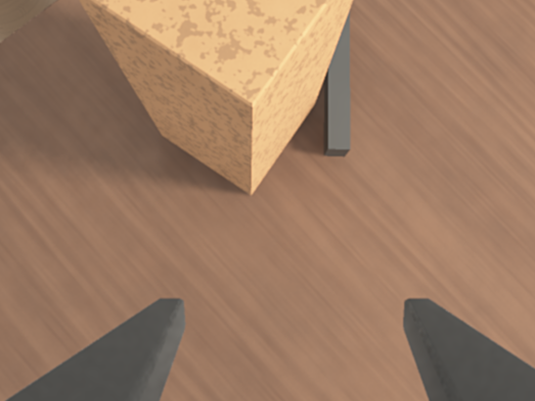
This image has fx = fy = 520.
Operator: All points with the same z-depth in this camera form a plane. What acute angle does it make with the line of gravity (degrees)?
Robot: 81
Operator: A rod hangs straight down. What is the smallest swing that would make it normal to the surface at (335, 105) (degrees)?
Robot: 0
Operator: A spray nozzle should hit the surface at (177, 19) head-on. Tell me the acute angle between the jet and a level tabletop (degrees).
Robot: 90
